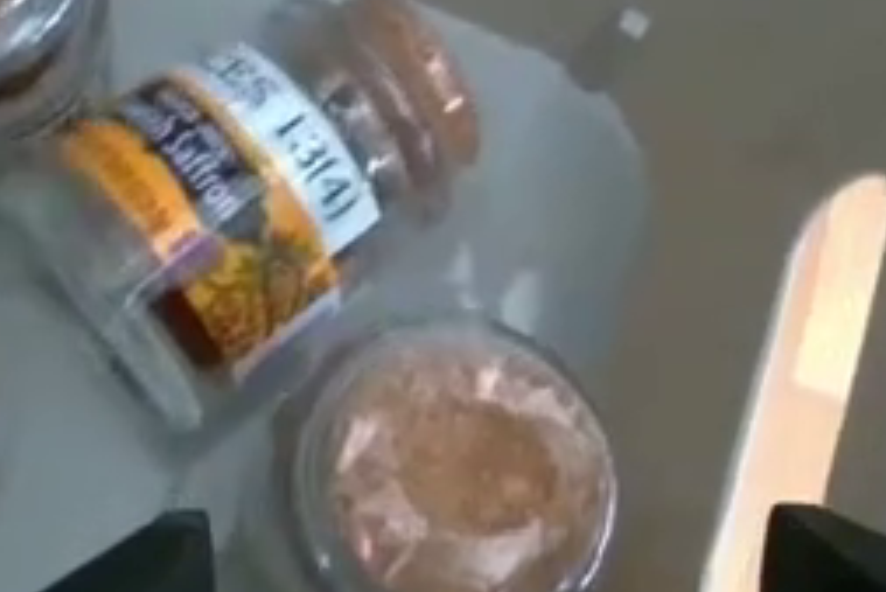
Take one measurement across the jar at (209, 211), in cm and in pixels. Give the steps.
Actual span ≈ 6.1 cm
Edge pixels: (85, 318), (426, 26)
Span in the image = √((426 - 85)² + (318 - 26)²) = 449 px
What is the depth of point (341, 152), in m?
0.14
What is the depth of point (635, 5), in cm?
17.5
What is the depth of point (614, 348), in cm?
19.0
